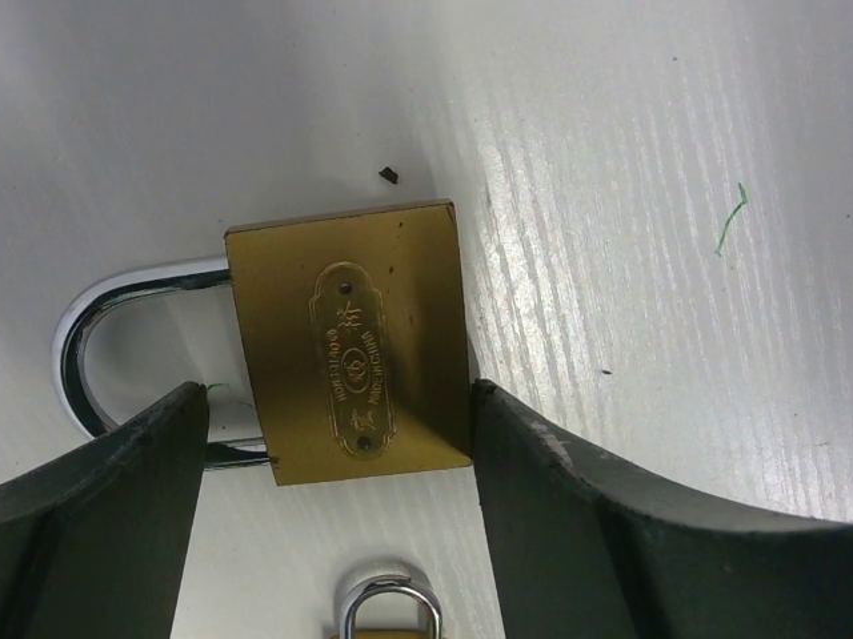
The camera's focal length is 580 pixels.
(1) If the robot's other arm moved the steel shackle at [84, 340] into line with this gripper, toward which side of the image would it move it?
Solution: right
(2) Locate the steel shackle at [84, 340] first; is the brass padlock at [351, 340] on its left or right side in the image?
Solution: right
